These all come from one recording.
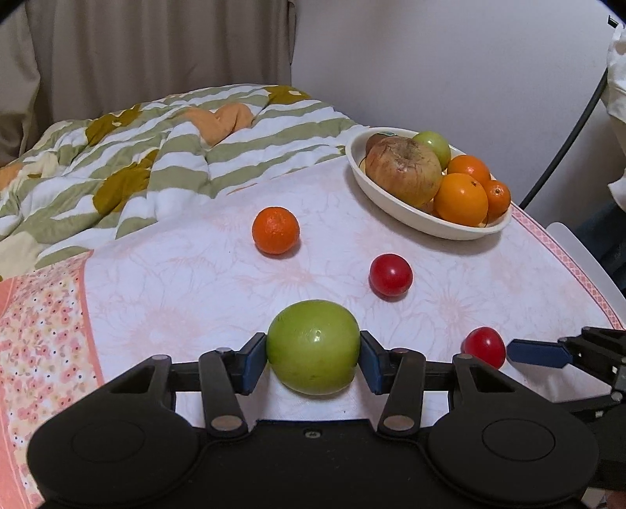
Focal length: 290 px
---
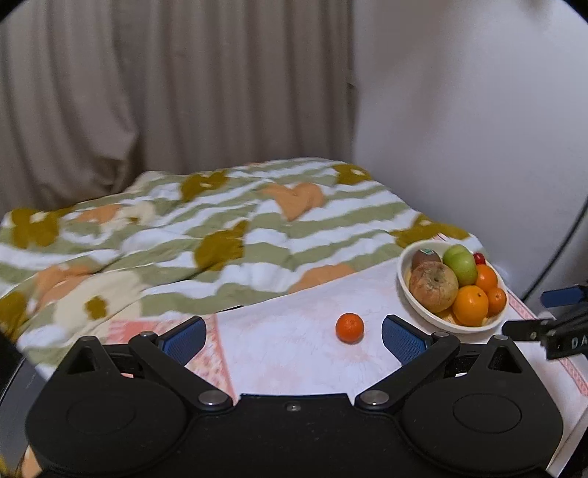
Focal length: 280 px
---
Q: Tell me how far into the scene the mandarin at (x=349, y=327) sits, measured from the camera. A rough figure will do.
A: 13 in
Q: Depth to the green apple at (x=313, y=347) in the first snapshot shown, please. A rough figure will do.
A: 5 in
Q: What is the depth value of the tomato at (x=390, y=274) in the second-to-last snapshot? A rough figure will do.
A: 8 in
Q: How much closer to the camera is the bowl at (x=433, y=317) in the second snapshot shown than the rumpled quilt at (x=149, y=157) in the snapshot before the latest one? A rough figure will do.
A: 11 in
